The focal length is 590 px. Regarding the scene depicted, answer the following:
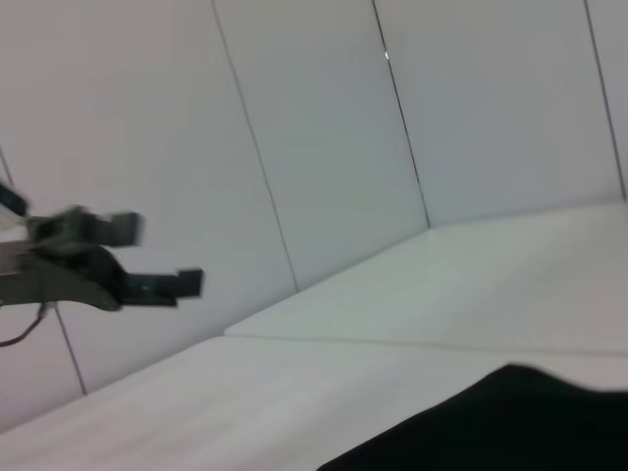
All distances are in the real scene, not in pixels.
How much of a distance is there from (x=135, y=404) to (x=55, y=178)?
1.067 feet

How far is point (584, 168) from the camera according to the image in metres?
1.058

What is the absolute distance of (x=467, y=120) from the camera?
3.873ft

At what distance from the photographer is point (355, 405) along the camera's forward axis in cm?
51.7

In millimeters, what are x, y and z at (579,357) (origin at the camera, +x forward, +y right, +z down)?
(492, 213, 99)

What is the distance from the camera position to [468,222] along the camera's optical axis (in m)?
1.250

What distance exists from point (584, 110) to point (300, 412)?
778 millimetres

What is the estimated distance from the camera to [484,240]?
1.040 metres

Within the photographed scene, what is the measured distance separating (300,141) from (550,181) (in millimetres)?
468

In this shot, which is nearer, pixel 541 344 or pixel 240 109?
pixel 541 344

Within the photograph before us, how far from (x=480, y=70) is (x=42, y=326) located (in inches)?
34.16

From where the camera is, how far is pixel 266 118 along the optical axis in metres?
1.042

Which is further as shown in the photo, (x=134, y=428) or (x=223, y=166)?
(x=223, y=166)

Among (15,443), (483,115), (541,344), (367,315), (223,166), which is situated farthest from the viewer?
(483,115)

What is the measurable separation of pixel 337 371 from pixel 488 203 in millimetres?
707

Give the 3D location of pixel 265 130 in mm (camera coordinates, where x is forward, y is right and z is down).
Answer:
(1040, -95, -186)

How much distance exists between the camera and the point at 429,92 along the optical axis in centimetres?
122.0

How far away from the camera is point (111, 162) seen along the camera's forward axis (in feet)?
2.806

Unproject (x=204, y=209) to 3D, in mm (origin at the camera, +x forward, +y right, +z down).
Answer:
(950, -184, -45)

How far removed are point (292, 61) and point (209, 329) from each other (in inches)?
19.95

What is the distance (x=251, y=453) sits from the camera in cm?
48.4

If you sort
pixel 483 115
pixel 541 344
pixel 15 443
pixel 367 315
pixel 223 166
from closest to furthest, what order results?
pixel 541 344, pixel 15 443, pixel 367 315, pixel 223 166, pixel 483 115

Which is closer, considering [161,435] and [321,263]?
[161,435]
